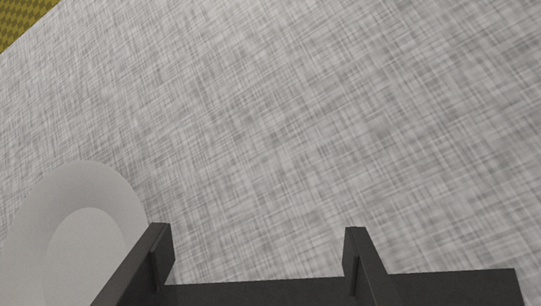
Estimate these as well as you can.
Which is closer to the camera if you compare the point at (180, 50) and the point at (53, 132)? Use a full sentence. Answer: Measured from the camera, the closer of the point at (180, 50) and the point at (53, 132) is the point at (180, 50).
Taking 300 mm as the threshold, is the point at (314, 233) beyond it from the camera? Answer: no
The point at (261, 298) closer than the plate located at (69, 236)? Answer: yes
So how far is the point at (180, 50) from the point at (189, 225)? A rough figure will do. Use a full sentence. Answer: The real-world distance between the point at (180, 50) and the point at (189, 225) is approximately 138 mm.
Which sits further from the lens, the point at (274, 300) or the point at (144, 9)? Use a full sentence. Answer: As for the point at (144, 9) and the point at (274, 300), the farther away is the point at (144, 9).
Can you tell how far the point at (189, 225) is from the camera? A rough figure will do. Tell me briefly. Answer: The depth of the point at (189, 225) is 219 mm.
